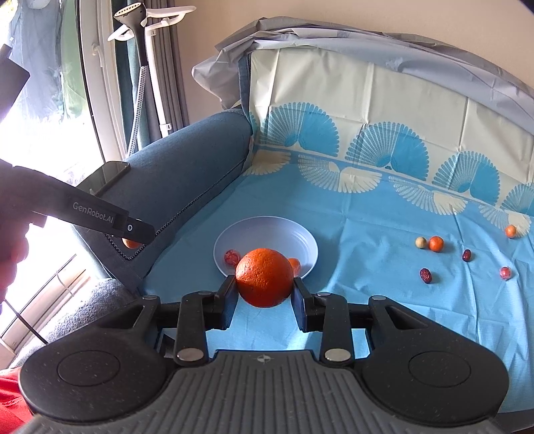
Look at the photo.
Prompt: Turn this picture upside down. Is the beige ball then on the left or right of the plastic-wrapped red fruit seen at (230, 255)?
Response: left

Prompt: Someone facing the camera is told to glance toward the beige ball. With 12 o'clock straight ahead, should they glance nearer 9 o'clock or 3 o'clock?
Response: 9 o'clock

